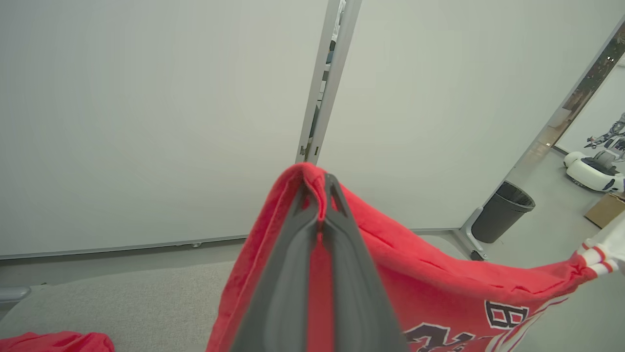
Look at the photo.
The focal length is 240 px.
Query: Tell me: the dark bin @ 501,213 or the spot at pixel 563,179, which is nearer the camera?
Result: dark bin @ 501,213
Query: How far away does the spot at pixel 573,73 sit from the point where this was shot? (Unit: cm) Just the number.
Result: 90
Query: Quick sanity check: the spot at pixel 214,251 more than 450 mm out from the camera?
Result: Yes
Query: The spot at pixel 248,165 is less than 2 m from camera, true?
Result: Yes
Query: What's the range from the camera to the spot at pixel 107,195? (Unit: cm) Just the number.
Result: 69
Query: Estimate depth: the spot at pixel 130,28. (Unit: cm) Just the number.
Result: 49
